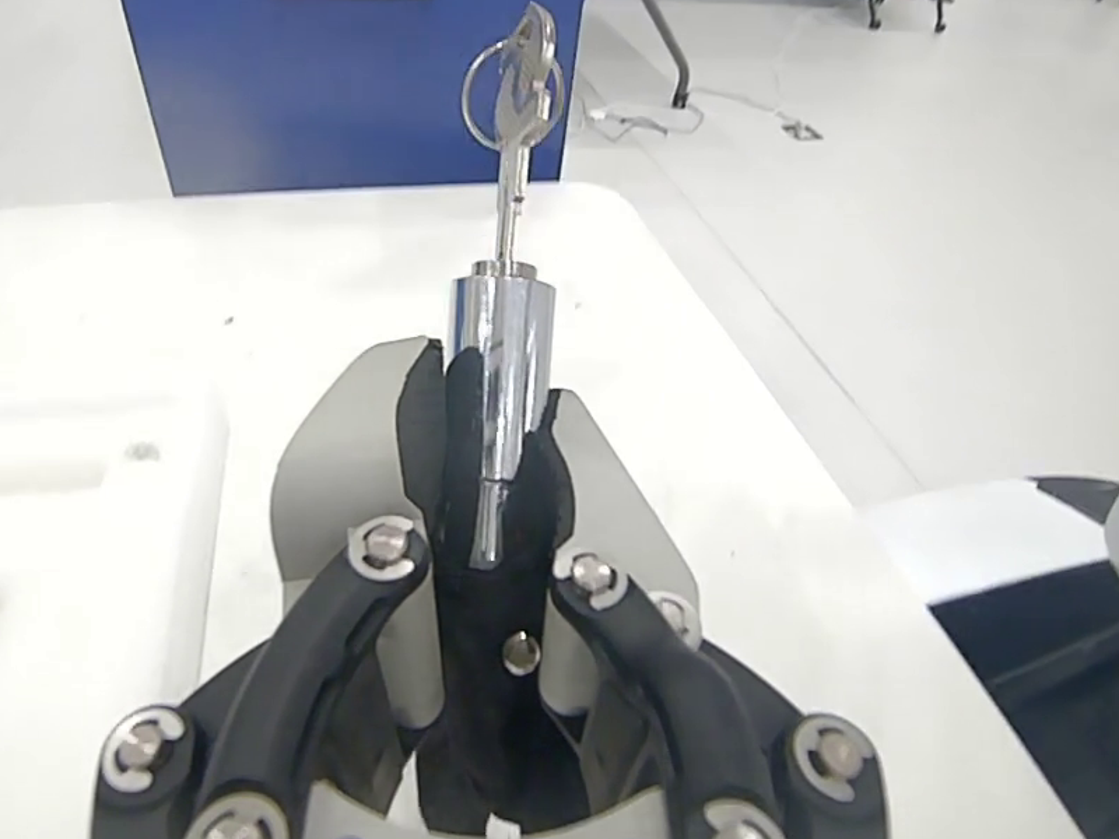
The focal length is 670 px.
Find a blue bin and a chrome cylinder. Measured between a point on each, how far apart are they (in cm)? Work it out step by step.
Blue bin: pixel (309, 6), depth ~ 57.1 cm
Chrome cylinder: pixel (502, 313), depth ~ 11.6 cm
Gap in the image plane ~ 36.7 cm
Depth gap = 57.1 - 11.6 = 45.5 cm
Straight-line distance = sqrt(gap in the image plane**2 + depth gap**2) = sqrt(36.7**2 + 45.5**2) = 58.5 cm
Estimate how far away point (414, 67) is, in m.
0.612
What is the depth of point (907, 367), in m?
1.511
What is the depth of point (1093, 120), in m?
2.806
